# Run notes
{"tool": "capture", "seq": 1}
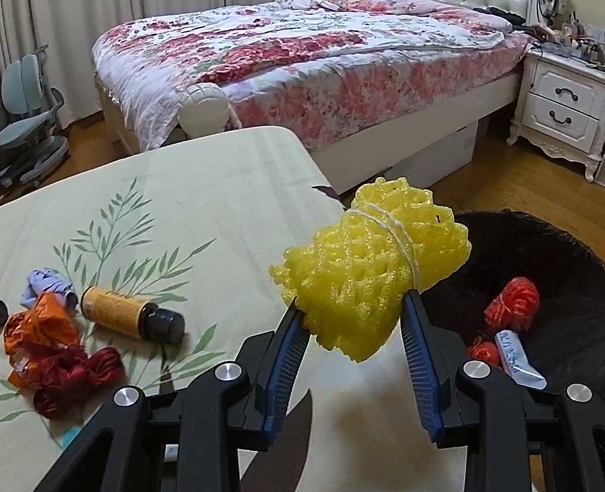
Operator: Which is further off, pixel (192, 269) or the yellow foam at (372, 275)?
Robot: That would be pixel (192, 269).
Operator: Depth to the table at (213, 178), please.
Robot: Approximately 319 millimetres.
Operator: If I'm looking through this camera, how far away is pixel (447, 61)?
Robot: Maybe 928 millimetres.
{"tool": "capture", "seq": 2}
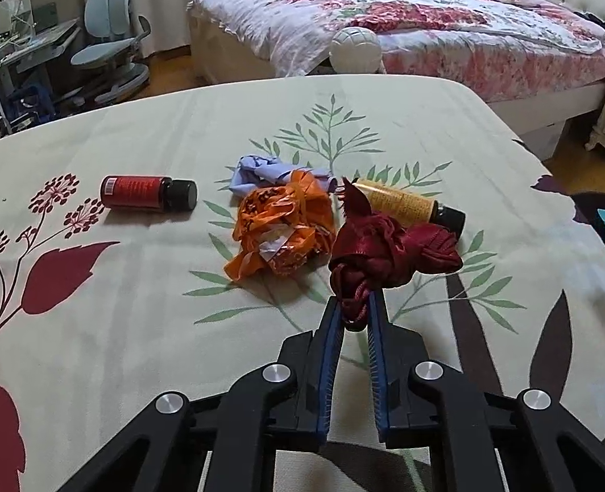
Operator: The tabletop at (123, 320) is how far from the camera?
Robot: It's roughly 171 millimetres from the lens.
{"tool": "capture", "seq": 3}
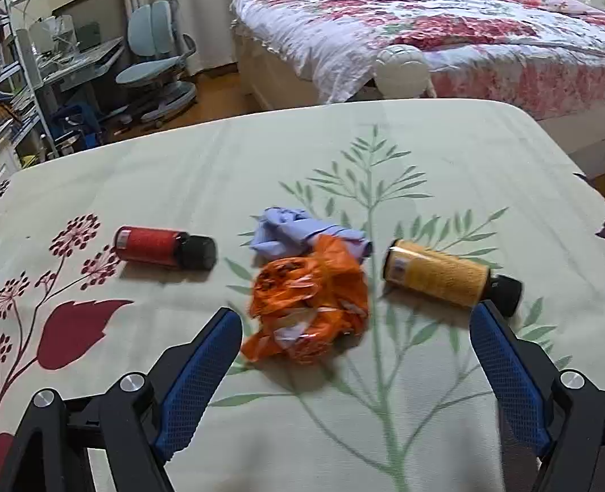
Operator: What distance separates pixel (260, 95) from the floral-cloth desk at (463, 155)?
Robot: Close to 1781 millimetres.
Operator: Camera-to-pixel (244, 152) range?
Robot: The camera is 304 millimetres from pixel (244, 152).
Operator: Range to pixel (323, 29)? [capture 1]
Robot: 909 millimetres from the camera.
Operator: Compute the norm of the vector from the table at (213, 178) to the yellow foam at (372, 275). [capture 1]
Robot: 249 millimetres
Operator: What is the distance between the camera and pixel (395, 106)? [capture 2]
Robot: Close to 319 millimetres.
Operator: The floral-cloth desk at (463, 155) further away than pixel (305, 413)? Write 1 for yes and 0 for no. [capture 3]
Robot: 1
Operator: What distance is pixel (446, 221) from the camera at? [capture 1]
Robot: The depth is 118 millimetres.
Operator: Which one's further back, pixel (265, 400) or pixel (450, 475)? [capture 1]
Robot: Pixel (450, 475) lies farther out.
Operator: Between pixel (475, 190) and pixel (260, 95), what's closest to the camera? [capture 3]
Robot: Pixel (475, 190) sits closer.
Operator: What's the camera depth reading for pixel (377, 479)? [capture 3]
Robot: Estimated at 114 millimetres.
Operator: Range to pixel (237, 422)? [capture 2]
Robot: Roughly 64 millimetres from the viewpoint.
